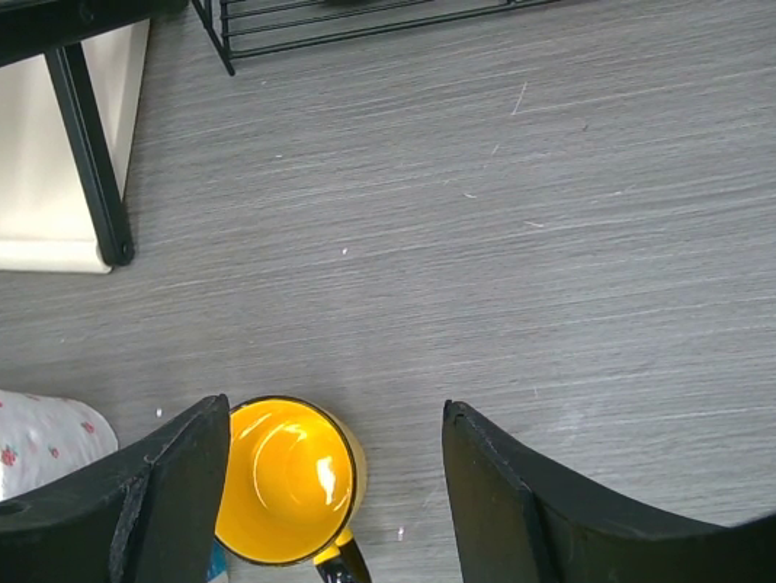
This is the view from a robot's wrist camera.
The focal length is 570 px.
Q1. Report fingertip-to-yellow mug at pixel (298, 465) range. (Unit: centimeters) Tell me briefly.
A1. Around 22.8 cm, I'd say.

